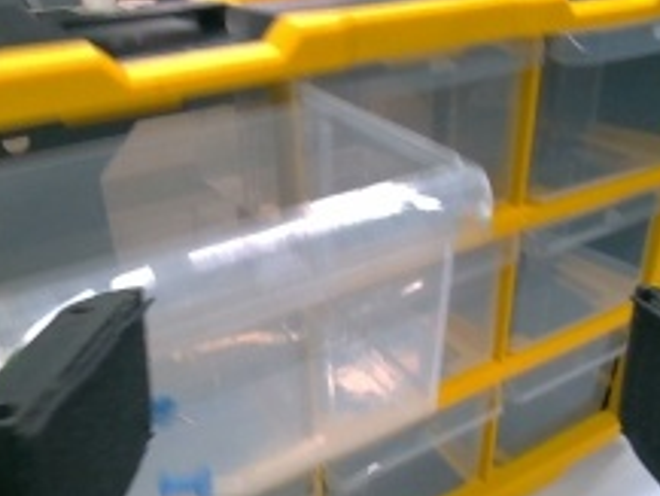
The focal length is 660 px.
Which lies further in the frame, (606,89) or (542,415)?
(542,415)

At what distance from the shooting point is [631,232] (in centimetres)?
39.0

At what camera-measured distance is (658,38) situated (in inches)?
12.05

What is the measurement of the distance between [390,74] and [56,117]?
12.1 cm

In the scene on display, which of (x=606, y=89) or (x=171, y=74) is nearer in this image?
(x=171, y=74)

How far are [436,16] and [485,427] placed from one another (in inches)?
9.68

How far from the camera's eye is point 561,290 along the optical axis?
1.230 ft

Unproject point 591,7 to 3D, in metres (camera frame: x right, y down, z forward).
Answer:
(0.112, -0.103, 0.292)

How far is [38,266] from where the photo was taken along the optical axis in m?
0.185

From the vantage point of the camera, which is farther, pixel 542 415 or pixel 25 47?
pixel 542 415

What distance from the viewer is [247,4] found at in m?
0.266

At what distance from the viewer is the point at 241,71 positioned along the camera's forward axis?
0.218 m

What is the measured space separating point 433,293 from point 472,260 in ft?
0.467

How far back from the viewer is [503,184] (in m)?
0.320

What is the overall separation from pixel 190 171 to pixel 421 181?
7.8 cm

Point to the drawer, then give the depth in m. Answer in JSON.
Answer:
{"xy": [311, 290], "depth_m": 0.144}

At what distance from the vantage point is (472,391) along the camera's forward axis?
1.183ft

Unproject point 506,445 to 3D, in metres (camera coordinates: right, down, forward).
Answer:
(0.113, 0.127, 0.418)
